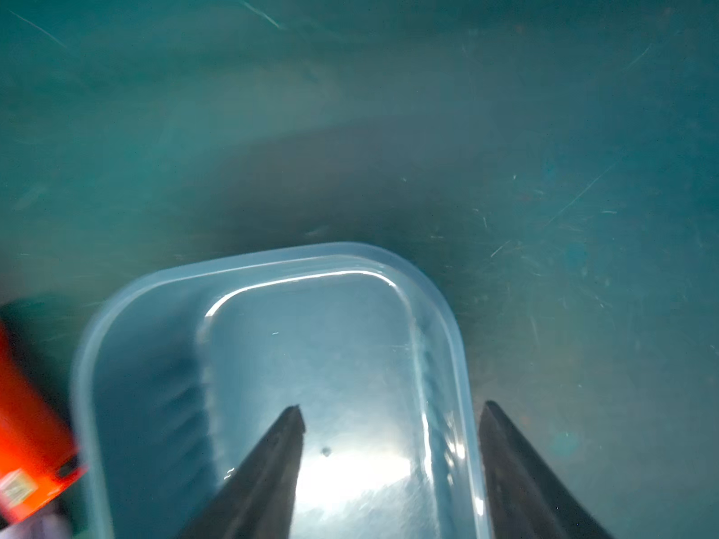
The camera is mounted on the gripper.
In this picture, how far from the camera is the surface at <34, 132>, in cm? Approximately 20.6 cm
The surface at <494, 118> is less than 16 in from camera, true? Yes
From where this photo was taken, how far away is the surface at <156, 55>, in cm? Approximately 19.7 cm
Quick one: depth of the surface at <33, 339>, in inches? Approximately 8.4 in
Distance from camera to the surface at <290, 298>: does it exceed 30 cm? No
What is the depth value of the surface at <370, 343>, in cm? Approximately 19.2 cm
